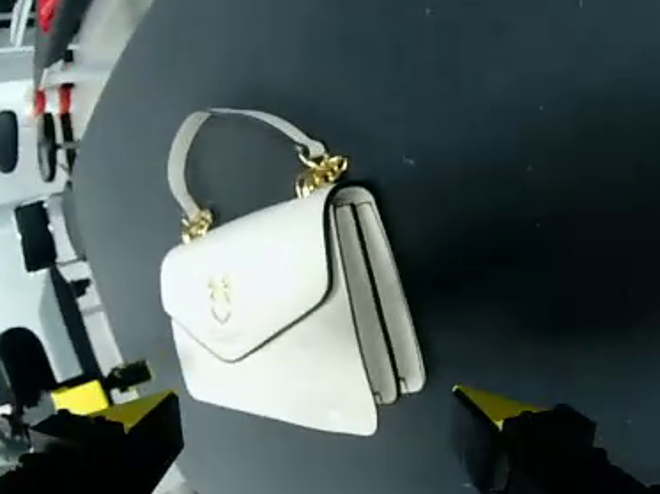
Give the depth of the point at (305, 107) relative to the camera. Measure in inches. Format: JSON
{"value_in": 9.2}

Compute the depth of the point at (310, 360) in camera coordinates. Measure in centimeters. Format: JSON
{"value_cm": 19.8}

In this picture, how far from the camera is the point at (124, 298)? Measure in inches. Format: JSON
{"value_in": 20.4}

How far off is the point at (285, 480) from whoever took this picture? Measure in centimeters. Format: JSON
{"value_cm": 34.6}

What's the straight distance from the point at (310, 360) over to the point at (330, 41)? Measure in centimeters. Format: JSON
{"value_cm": 19.2}

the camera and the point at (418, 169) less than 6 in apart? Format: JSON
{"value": false}

